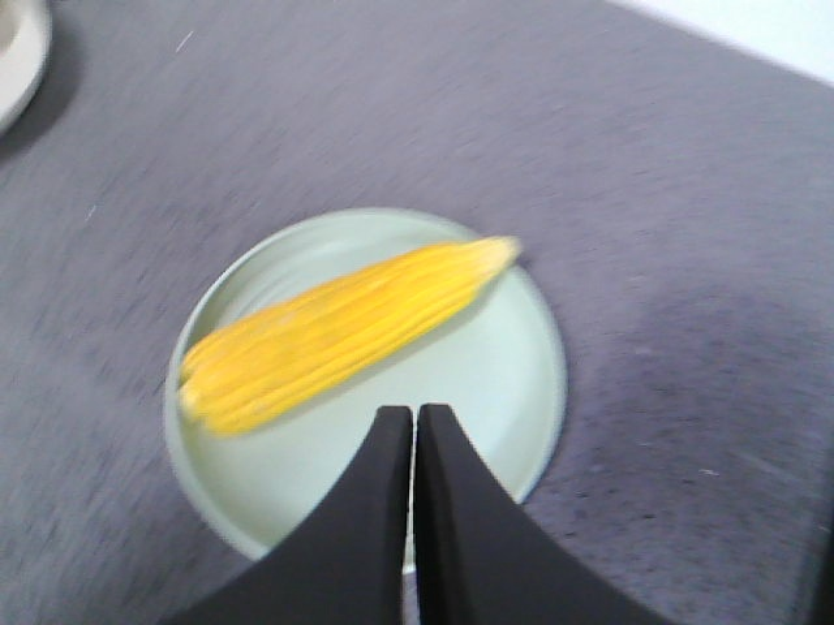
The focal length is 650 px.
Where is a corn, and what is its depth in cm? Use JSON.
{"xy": [288, 352], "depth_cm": 30.0}
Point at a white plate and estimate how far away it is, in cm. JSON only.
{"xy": [28, 74], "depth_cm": 43.2}
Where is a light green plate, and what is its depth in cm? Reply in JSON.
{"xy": [493, 363], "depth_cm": 34.1}
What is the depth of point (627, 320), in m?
0.37
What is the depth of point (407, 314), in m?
0.32
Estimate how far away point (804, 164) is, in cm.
44.1
